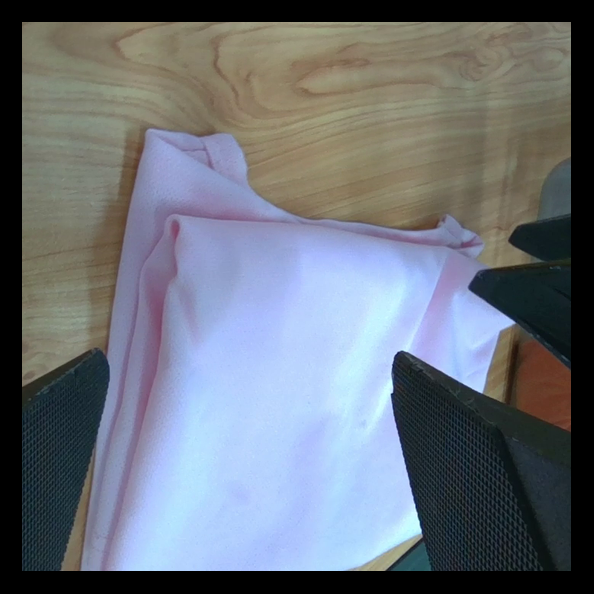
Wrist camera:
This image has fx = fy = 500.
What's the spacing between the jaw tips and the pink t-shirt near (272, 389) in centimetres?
7.4 cm from the fingertips.
